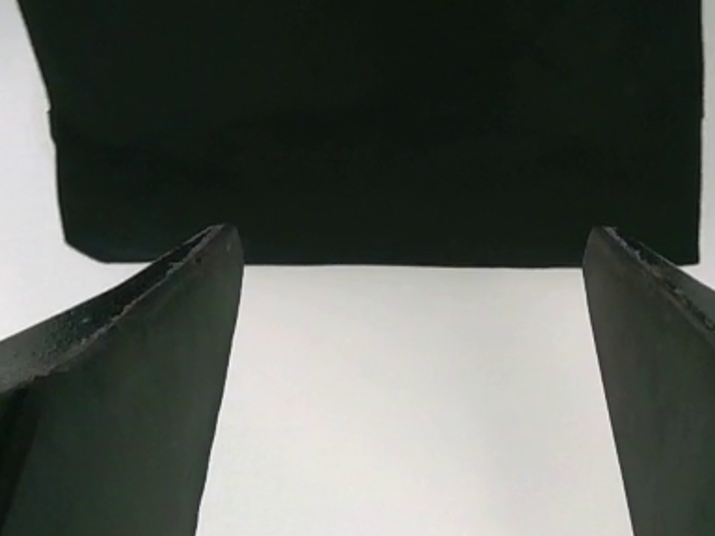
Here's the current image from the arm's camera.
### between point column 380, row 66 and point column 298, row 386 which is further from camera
point column 298, row 386

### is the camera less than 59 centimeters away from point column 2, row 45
yes

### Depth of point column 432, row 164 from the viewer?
31.0 centimeters

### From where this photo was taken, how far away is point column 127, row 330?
9.7 centimeters

